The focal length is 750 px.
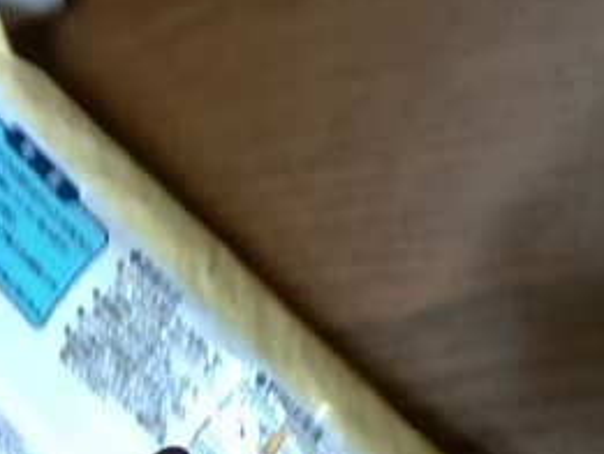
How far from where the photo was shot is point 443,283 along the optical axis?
0.627 ft

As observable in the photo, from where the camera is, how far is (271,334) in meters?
0.199

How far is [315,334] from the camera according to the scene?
20.8 centimetres

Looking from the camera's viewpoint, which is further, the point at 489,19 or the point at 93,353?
the point at 93,353

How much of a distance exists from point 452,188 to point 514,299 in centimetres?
3.2

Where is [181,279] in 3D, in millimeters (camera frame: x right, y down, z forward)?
(-30, 13, 202)

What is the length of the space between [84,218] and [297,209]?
2.21 inches

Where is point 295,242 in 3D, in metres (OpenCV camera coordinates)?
(-0.001, 0.004, 0.210)

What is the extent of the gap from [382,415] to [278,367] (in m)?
0.030

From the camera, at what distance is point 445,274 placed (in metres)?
0.191

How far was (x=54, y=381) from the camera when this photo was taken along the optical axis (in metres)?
0.218

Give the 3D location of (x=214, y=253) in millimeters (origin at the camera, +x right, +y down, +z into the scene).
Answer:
(-23, 7, 209)

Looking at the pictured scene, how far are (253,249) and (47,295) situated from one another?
0.184 ft

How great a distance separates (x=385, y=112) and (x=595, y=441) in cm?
9.8

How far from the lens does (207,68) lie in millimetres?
217

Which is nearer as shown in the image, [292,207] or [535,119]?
[535,119]

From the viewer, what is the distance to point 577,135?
17.2 cm

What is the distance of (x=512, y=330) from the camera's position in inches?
7.23

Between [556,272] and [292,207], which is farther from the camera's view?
[292,207]

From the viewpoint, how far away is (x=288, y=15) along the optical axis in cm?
20.4

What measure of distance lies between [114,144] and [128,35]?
0.034 m
